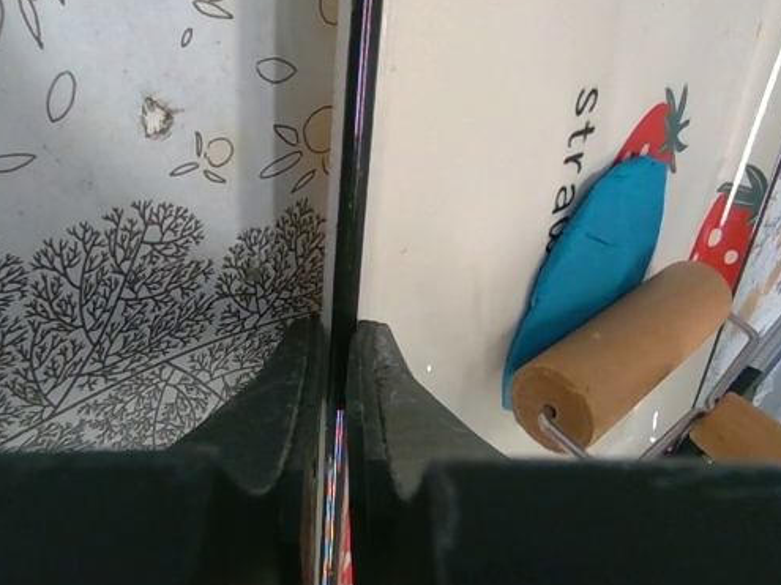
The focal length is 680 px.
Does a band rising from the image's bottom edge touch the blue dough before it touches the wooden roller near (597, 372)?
no
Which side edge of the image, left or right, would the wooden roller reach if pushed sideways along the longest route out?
left
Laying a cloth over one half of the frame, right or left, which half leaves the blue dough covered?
right
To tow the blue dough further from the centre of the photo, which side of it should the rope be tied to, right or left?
right
